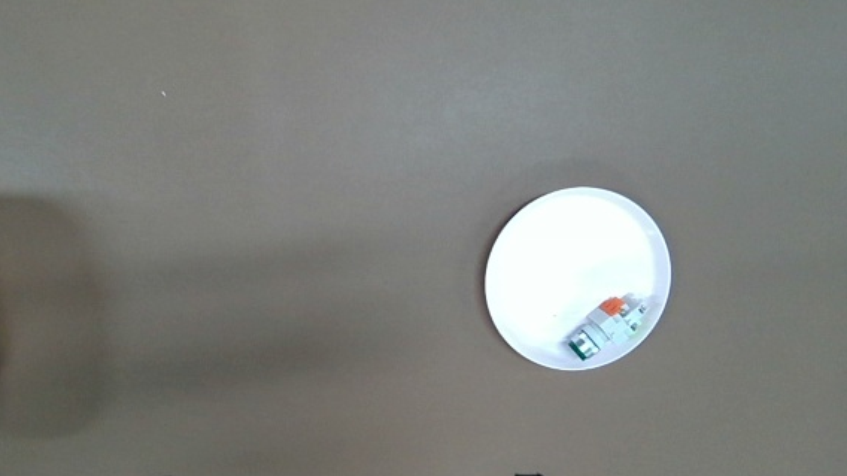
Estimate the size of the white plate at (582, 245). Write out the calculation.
Real size: about 18.4 cm
Opposite edges: (485, 278), (670, 278)
Size in pixels = 670 - 485 = 185 px
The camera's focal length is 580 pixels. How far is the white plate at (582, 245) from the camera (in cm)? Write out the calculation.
Depth = focal length * real size / size in pixels = 580 * 18.4 / 185 = 57.7 cm
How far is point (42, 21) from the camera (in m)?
0.544
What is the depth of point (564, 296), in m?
0.586
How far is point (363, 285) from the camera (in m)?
0.589
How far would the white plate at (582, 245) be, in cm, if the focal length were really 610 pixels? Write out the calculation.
Depth = focal length * real size / size in pixels = 610 * 18.4 / 185 = 60.7 cm
